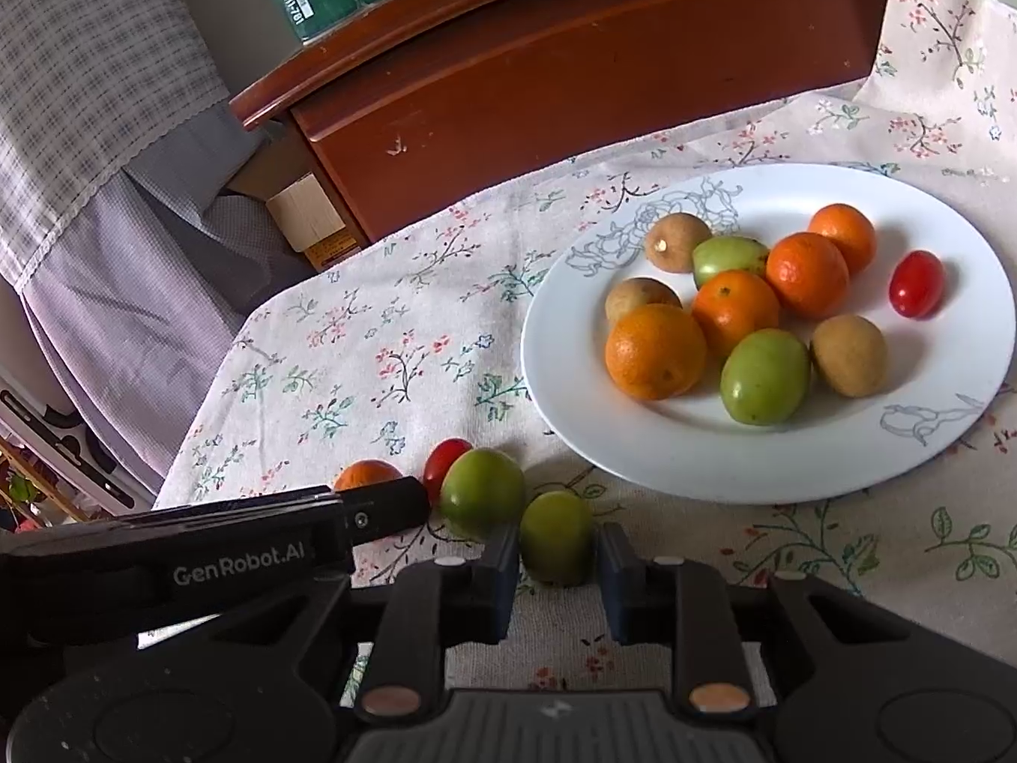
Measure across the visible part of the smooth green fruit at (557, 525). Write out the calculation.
Actual size ≈ 2.6 cm
Edge pixels: (555, 586), (559, 490)
Size in the image = √((559 - 555)² + (586 - 490)²) = 96 px
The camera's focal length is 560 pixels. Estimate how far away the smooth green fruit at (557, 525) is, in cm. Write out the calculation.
Distance from the camera = focal length × actual size / size in the image = 560 × 2.6 / 96 = 15.2 cm
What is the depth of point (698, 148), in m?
0.333
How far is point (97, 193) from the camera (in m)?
0.397
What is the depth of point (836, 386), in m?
0.162
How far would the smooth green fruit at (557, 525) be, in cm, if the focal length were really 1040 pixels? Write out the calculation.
Distance from the camera = focal length × actual size / size in the image = 1040 × 2.6 / 96 = 28.2 cm
